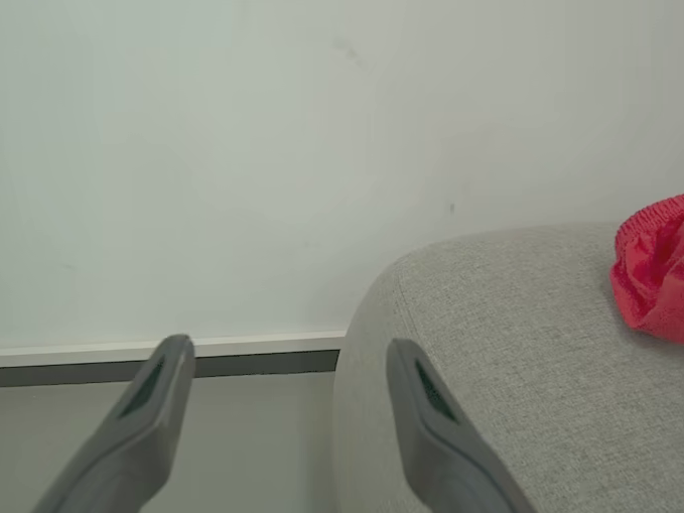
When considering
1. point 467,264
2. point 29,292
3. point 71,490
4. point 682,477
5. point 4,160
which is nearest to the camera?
point 71,490

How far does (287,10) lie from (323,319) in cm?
37.9

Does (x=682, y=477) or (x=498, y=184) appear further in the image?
(x=498, y=184)

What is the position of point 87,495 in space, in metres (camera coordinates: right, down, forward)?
(-0.037, 0.034, 0.064)

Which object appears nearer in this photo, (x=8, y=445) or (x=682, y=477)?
(x=682, y=477)

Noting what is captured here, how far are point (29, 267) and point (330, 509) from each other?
1.586ft

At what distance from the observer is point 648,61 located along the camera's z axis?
1.899ft

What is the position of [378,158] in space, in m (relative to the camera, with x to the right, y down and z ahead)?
(0.039, -0.111, 0.592)

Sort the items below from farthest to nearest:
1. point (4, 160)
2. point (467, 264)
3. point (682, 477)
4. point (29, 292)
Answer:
1. point (29, 292)
2. point (4, 160)
3. point (467, 264)
4. point (682, 477)

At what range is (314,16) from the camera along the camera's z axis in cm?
51.5

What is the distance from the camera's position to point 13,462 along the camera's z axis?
565 millimetres

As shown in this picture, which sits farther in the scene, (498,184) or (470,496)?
(498,184)

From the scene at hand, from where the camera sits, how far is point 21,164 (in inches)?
21.22

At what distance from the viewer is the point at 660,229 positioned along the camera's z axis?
0.892 feet

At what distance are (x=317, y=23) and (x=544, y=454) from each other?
45.6 cm

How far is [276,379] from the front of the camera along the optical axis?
718 mm

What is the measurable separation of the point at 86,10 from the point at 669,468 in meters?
0.576

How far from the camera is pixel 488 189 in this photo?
0.629m

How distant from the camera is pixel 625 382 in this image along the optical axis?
0.226 metres

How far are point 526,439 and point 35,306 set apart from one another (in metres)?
0.645

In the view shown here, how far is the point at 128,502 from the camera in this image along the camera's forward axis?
7.1cm

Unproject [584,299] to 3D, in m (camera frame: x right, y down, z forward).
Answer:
(0.133, 0.024, 0.281)

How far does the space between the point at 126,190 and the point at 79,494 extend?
56.3cm
